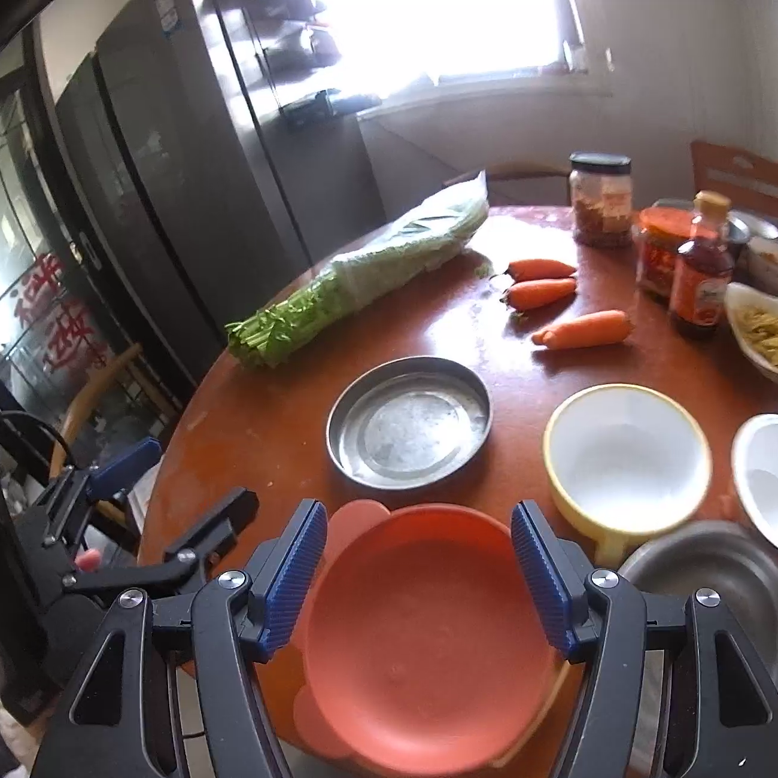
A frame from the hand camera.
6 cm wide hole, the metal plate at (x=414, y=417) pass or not No
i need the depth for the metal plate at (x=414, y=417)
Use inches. 12.7 in
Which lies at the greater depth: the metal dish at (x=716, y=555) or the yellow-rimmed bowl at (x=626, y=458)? The yellow-rimmed bowl
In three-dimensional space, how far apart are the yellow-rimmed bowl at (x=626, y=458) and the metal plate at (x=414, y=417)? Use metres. 0.180 m
